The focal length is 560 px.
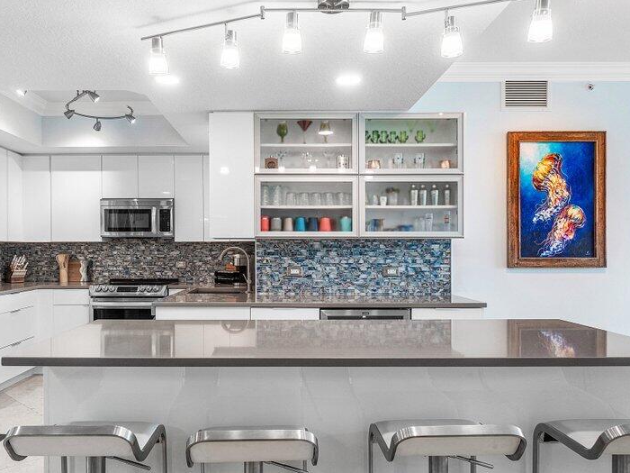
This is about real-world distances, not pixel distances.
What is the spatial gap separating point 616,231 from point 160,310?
3.60 m

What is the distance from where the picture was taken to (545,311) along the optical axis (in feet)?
14.6

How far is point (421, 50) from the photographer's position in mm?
2978

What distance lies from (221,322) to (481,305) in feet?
6.79

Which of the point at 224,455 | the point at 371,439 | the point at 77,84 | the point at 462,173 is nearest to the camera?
the point at 224,455

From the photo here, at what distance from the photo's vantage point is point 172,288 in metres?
5.57

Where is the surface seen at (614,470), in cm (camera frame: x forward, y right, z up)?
(188, 100, -78)

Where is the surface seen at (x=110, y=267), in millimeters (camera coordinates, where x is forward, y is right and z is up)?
(6068, -2224, -336)

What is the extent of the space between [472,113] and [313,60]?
184 cm

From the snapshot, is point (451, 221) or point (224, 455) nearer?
point (224, 455)

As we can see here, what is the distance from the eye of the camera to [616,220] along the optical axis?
4497mm

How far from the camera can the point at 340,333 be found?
242 cm

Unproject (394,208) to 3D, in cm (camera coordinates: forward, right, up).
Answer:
(441, 62, 21)

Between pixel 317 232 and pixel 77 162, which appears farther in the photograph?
pixel 77 162

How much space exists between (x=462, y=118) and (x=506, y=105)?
0.43 meters

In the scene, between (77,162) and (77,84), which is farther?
(77,162)

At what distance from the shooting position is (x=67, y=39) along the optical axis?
9.15ft

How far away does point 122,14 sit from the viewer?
2.52 meters

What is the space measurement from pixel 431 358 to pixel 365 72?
200 cm

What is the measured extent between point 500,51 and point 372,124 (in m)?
1.06

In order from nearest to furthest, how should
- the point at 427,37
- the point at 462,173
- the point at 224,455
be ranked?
the point at 224,455, the point at 427,37, the point at 462,173

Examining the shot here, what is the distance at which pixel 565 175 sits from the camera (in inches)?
175

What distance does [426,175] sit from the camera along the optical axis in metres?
4.32
